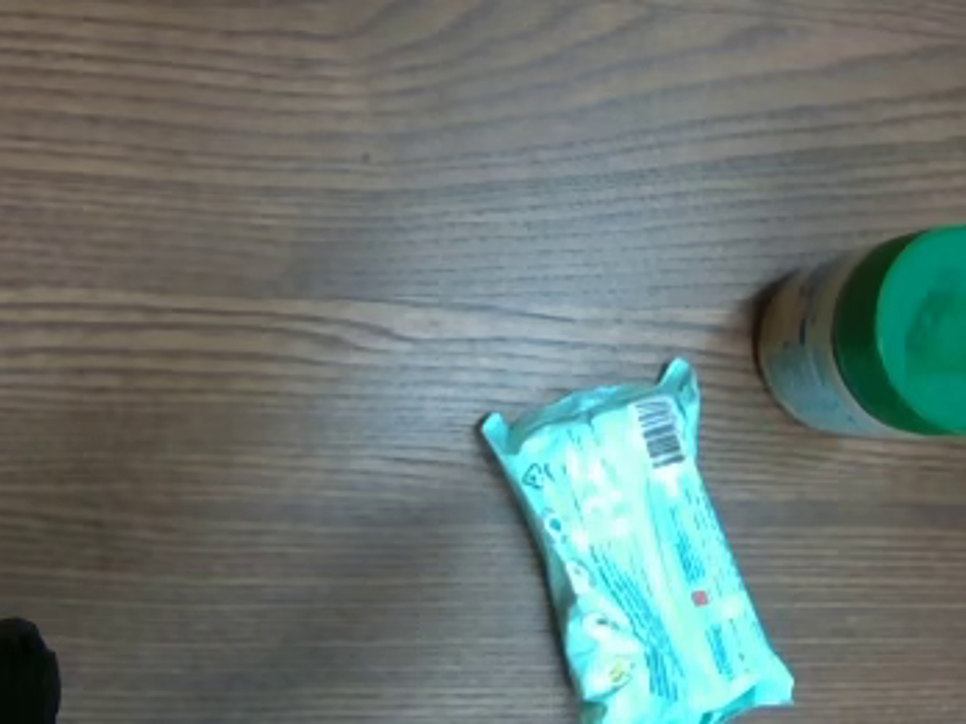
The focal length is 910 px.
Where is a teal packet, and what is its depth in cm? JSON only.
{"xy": [673, 658], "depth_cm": 30.9}
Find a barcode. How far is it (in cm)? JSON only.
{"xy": [653, 411], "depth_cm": 32.0}
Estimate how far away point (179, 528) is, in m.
0.308
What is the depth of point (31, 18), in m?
0.310
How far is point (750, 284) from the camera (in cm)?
35.4
